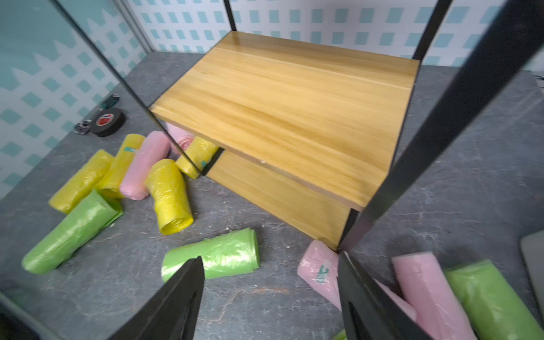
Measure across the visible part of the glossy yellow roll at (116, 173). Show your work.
Actual size: about 13.9 cm
Edges: (108, 196), (131, 133)
Apparent size = sqrt((131 - 108)^2 + (196 - 133)^2) = 67 px
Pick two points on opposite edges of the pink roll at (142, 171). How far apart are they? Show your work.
Actual size: about 14.8 cm
Edges: (130, 198), (161, 131)
Apparent size = sqrt((161 - 130)^2 + (198 - 131)^2) = 74 px
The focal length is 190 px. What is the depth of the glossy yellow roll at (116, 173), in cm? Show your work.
Depth = focal length * actual size / apparent size = 190 * 13.9 / 67 = 39.4 cm
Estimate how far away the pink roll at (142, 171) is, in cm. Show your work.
Depth = focal length * actual size / apparent size = 190 * 14.8 / 74 = 38.0 cm
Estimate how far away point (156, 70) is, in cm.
66.0
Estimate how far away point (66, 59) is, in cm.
55.5
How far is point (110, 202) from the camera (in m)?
0.38
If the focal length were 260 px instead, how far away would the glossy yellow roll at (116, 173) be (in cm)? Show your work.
Depth = focal length * actual size / apparent size = 260 * 13.9 / 67 = 53.9 cm
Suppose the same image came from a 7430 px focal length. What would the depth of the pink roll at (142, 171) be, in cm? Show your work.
Depth = focal length * actual size / apparent size = 7430 * 14.8 / 74 = 1486.0 cm
